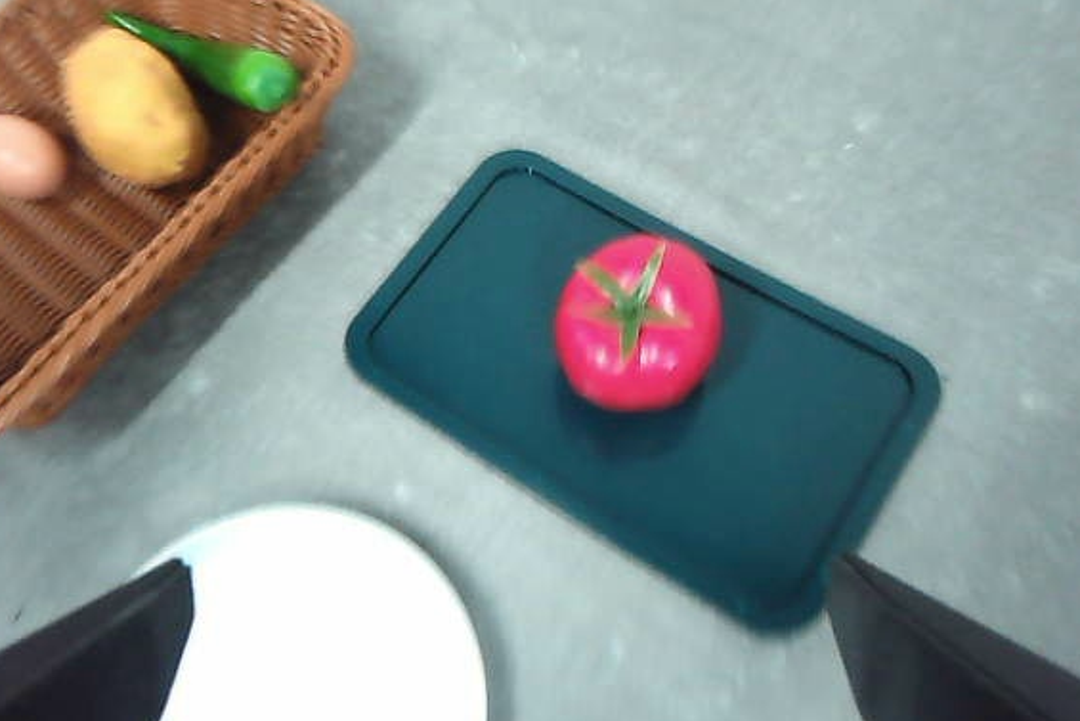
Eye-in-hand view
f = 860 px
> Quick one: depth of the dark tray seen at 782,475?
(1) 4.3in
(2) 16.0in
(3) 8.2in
2
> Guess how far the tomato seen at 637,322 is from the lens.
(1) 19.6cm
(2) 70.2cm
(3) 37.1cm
3
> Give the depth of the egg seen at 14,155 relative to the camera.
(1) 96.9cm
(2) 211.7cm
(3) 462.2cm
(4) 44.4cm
4
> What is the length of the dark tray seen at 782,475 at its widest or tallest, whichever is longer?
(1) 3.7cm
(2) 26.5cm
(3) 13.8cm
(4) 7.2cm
2
